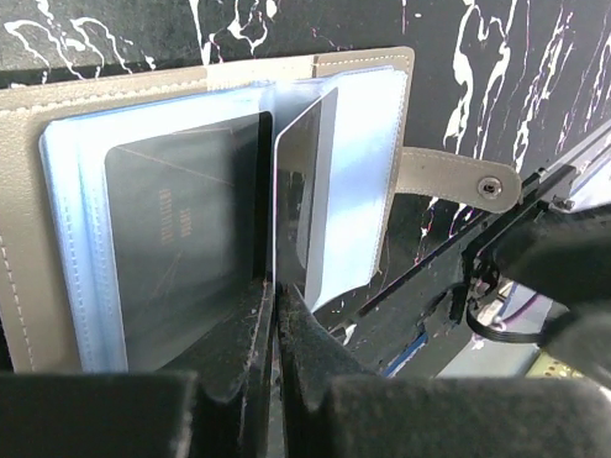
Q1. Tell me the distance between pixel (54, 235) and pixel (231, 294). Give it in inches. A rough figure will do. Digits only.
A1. 2

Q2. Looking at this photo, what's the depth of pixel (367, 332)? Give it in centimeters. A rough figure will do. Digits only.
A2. 27

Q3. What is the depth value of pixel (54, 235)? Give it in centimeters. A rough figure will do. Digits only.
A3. 10

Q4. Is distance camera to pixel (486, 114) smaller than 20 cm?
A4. no

